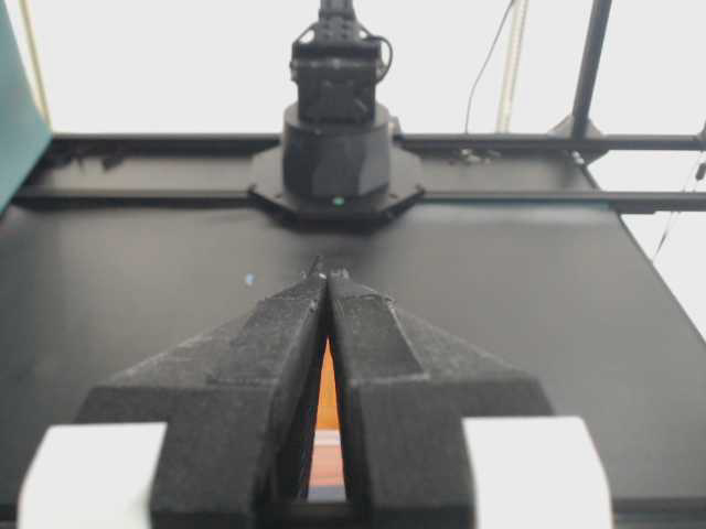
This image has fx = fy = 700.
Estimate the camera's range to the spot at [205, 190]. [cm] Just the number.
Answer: 84.6
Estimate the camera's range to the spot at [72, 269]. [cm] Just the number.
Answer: 70.3
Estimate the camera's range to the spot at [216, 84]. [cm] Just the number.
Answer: 126.0
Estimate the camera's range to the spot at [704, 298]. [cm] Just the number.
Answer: 138.6
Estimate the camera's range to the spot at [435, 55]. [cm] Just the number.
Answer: 122.9
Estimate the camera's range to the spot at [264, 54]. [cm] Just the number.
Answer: 123.5
